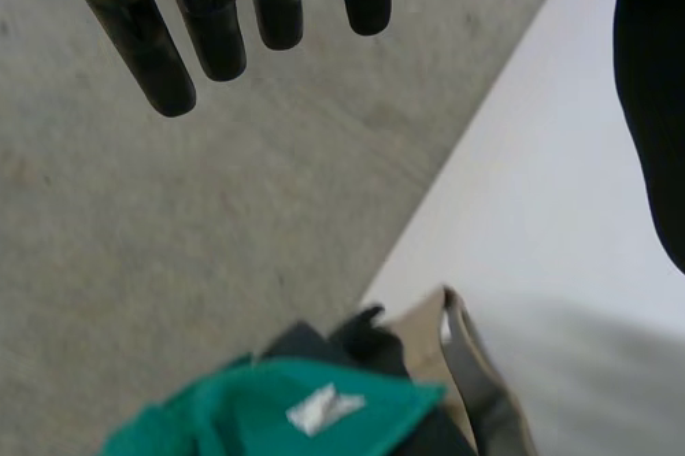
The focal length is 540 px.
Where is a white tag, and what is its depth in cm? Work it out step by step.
Pixel: (321, 411)
Edges: (294, 425), (346, 394)
Size in pixels = sqrt((346 - 294)^2 + (425 - 394)^2) = 61 px
Actual size: about 3.6 cm
Depth = focal length * actual size / size in pixels = 540 * 3.6 / 61 = 31.9 cm
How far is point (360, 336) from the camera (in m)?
0.37
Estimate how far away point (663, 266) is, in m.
0.29
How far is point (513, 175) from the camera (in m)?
0.51
